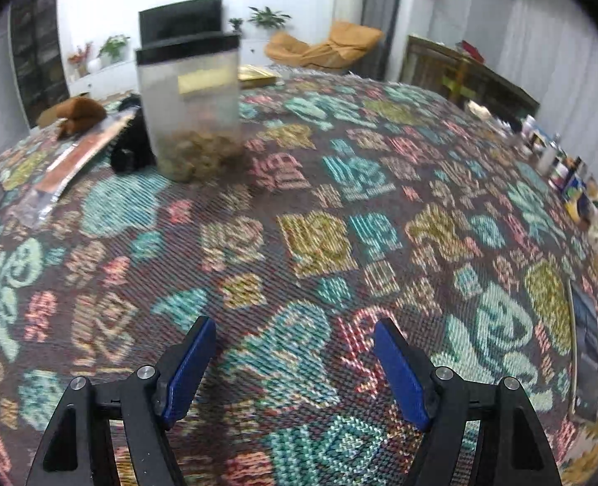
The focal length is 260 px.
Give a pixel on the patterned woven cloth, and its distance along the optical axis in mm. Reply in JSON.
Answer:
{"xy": [317, 235], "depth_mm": 164}

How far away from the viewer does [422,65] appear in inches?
62.71

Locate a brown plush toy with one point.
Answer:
[82, 109]

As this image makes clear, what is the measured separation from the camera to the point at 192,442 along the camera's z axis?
8.0cm

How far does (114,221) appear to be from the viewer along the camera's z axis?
0.518 ft

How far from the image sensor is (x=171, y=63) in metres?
0.12

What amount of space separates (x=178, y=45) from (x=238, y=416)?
21.0 centimetres

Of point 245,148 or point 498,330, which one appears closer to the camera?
point 498,330

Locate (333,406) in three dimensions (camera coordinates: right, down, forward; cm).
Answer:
(1.6, 7.4, 9.9)

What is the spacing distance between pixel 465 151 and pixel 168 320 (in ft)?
1.32

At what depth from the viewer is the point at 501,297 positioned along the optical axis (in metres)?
0.14

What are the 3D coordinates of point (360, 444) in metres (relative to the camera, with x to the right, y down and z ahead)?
(0.028, 0.090, 0.086)

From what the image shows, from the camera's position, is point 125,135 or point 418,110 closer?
point 125,135

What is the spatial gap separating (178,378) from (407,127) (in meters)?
0.37

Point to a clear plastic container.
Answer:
[190,111]

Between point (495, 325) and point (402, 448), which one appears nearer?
point (402, 448)

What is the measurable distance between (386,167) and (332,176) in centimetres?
6.2

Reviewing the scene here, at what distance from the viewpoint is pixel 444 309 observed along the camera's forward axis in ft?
0.44

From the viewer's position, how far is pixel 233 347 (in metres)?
0.11

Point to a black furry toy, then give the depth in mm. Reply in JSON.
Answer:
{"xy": [132, 144], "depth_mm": 180}

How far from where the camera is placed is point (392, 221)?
17.9 centimetres
